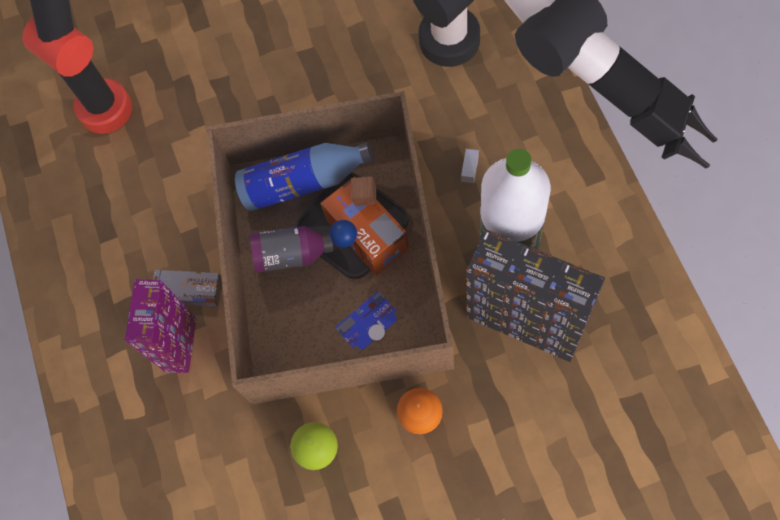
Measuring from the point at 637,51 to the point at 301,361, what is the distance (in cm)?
146.8

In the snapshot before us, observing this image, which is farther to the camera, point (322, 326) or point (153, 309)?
point (322, 326)

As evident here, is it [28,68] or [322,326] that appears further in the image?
[28,68]

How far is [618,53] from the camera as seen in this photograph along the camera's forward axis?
44.52 inches

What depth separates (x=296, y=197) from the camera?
4.781 feet

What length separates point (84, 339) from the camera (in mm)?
1404

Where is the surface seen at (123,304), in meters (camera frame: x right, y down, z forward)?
(-0.409, 0.068, 1.420)

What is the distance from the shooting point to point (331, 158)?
53.83 inches

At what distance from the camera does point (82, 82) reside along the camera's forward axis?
1.42m

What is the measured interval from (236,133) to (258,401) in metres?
0.40

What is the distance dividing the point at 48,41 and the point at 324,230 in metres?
0.48

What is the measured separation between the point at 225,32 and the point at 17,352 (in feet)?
3.59

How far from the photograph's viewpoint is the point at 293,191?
1.39 metres

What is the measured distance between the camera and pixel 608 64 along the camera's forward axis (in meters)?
1.13

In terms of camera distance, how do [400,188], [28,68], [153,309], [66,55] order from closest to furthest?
1. [153,309]
2. [66,55]
3. [400,188]
4. [28,68]

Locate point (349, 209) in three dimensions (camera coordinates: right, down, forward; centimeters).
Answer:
(-5.9, -7.5, 136.2)

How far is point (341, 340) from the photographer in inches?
53.86
